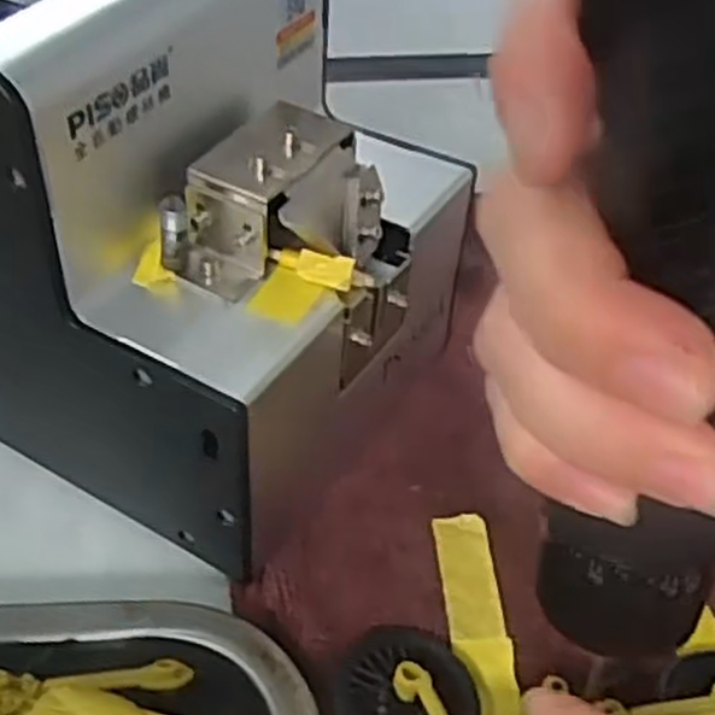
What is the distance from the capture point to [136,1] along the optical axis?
22.9 cm

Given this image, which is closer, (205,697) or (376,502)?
(205,697)

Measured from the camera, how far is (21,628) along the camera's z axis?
9.67 inches

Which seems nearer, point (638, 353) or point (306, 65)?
point (638, 353)

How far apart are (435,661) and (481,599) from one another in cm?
2.4

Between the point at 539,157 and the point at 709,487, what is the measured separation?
59 millimetres

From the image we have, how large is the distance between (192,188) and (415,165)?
0.278ft

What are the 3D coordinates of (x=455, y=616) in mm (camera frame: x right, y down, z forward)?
(27, 73, 270)

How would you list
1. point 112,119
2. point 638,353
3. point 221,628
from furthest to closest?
point 221,628, point 112,119, point 638,353

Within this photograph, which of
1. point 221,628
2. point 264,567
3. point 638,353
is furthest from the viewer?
point 264,567

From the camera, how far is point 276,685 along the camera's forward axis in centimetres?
24.0

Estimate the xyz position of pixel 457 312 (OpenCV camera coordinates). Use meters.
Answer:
(0.035, -0.016, 0.350)

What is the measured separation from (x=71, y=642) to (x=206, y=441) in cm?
6.7

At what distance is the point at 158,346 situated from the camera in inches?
9.33

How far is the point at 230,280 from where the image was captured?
0.843 feet

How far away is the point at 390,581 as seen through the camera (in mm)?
273

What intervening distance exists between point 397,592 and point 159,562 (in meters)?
0.073

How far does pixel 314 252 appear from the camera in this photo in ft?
0.842

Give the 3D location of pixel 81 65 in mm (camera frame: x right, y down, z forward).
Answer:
(-63, -67, 217)

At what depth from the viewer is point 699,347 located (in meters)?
0.145

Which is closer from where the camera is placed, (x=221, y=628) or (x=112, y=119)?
(x=112, y=119)

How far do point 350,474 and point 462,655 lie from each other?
0.066 metres

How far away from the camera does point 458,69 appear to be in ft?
1.706
